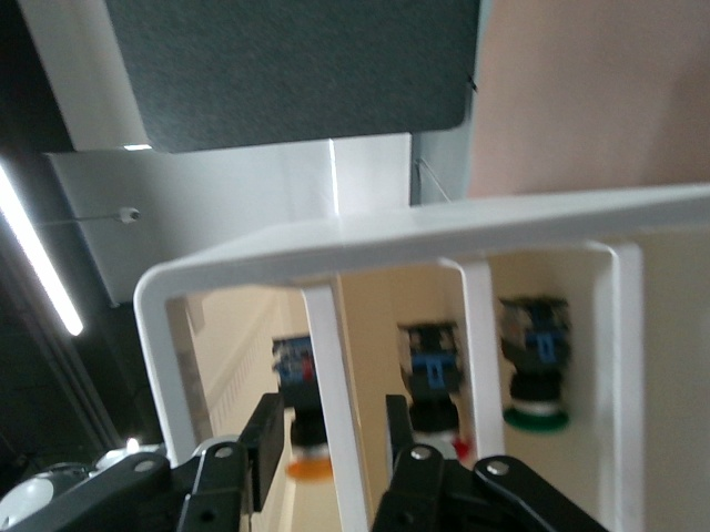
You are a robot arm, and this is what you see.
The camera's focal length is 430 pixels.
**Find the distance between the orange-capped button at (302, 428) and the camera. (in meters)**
0.233 meters

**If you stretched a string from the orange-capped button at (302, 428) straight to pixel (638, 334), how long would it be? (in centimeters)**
17.1 centimeters

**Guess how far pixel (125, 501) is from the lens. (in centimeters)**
9.8 centimeters

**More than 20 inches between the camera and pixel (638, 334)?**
No

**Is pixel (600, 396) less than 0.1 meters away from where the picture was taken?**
No

